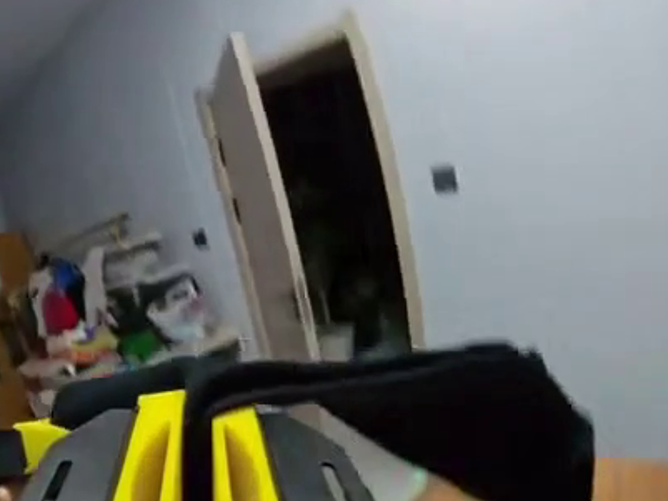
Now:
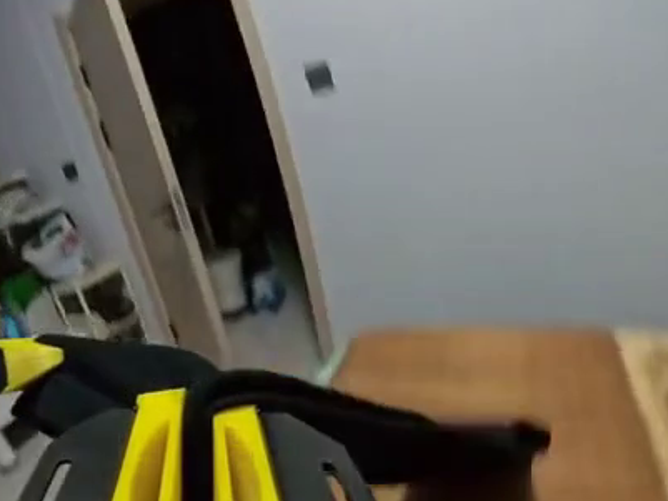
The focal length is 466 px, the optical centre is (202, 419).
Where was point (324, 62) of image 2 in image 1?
[450, 166]
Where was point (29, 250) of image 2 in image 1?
[153, 310]
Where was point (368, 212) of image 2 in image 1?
[481, 315]
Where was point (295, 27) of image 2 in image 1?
[423, 123]
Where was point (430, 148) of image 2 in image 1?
[545, 259]
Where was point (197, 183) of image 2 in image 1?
[319, 260]
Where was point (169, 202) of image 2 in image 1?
[292, 290]
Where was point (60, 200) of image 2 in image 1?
[188, 265]
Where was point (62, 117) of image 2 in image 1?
[196, 187]
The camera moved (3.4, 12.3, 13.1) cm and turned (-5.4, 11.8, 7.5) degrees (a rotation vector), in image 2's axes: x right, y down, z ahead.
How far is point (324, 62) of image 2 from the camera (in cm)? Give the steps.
In image 1: (450, 166)
Lens distortion: too large to triangulate
Depth by eye ≈ 151.2 cm
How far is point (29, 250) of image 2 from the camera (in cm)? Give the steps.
In image 1: (153, 310)
Lens distortion: too large to triangulate
Depth by eye ≈ 239.0 cm
